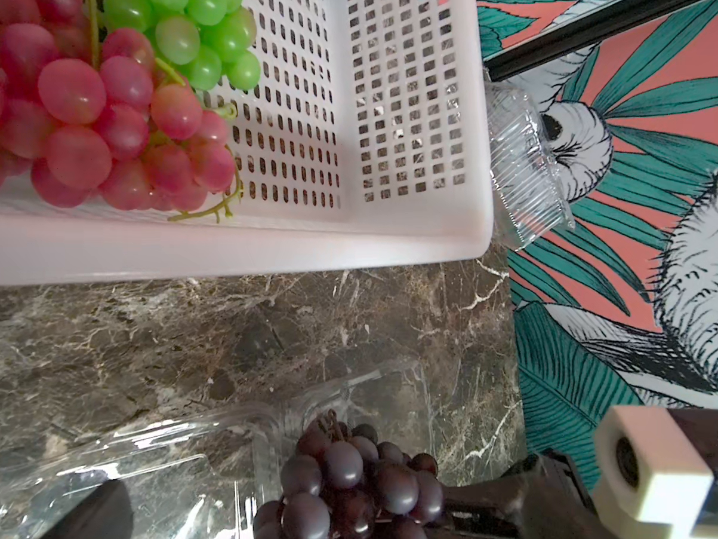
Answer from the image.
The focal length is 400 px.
In the real scene, point (87, 259) and point (493, 351) are separated by 535mm, point to point.
In the real scene, point (700, 345) and point (549, 35) are separated by 456mm, point to point.
In the real scene, point (614, 158) and point (373, 502) are separated by 620mm, point to point.
Point (373, 502) appears at a camera distance of 173mm.
Of point (87, 259) and point (493, 351), the more distant from the viewpoint is point (493, 351).
Point (700, 345) is at a depth of 565mm.
